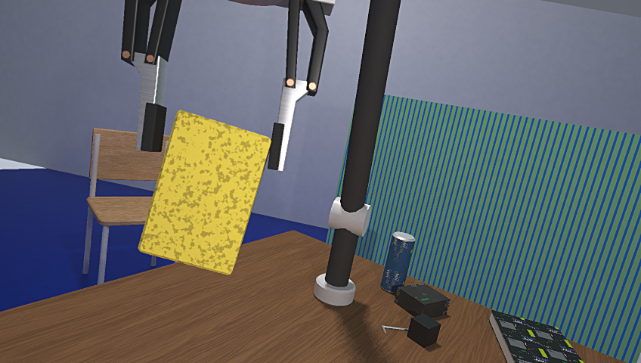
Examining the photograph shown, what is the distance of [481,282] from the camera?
3.787 ft

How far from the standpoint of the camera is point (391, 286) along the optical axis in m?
0.88

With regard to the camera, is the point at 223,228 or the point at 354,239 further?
the point at 354,239

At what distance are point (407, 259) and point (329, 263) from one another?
19.6 centimetres

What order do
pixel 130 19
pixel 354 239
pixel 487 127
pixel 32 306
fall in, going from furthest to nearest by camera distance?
pixel 487 127
pixel 354 239
pixel 32 306
pixel 130 19

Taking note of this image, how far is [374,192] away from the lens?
1320mm

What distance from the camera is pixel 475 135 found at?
44.94 inches

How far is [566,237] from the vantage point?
1.04 meters

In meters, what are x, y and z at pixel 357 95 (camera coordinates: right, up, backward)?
(0.066, 0.151, -0.682)

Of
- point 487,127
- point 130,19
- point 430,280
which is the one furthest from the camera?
point 430,280

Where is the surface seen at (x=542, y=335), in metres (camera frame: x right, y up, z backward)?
(0.444, -0.308, -0.777)

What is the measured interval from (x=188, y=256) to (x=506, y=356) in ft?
2.22

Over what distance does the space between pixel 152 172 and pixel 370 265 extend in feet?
5.83

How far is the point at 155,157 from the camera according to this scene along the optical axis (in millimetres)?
2346

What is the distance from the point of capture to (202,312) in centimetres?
66.7

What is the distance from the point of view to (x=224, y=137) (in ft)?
0.83

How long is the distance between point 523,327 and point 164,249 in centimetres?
78.8

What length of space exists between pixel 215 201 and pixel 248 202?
2.2cm

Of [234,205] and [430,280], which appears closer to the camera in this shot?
[234,205]

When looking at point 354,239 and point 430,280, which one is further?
point 430,280

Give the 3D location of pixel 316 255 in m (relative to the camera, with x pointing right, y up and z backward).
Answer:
(-0.011, -0.197, -1.025)

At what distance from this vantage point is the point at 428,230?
4.036 feet

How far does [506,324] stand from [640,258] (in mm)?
449
